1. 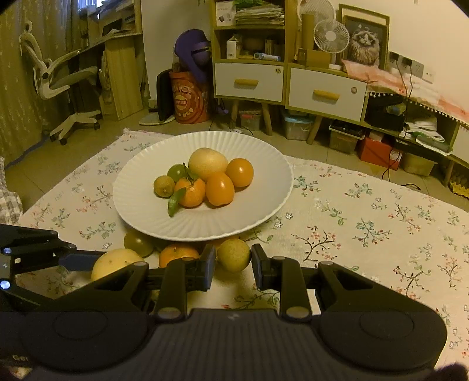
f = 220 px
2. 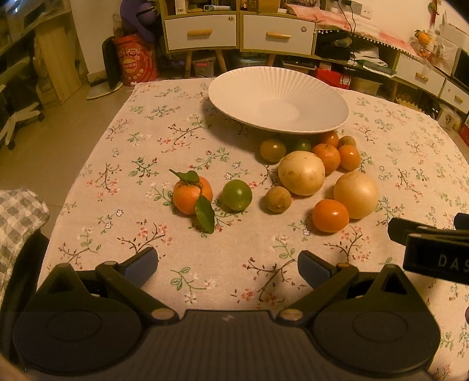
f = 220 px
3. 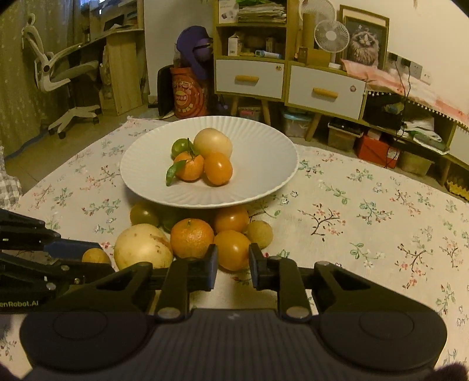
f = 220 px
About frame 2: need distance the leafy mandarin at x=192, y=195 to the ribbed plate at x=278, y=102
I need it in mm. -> 240 millimetres.
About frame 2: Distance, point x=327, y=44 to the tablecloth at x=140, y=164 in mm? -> 1148 millimetres.
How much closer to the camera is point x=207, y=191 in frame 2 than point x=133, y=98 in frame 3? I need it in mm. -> 1404 millimetres.
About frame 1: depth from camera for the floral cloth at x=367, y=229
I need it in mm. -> 224 millimetres.
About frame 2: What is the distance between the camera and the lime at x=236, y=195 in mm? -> 204 millimetres.
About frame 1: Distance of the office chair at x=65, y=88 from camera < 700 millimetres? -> No.
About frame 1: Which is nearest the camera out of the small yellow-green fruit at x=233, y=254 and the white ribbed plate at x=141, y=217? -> The small yellow-green fruit.
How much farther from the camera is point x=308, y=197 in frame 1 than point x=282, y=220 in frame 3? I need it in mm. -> 51 millimetres.
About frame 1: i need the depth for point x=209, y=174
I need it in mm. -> 257 millimetres.
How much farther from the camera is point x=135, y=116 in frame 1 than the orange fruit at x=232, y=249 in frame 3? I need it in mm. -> 1432 millimetres.
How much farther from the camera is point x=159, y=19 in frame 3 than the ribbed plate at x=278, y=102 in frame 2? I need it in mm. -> 825 millimetres.
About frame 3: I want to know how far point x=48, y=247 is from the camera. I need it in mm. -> 134 millimetres.
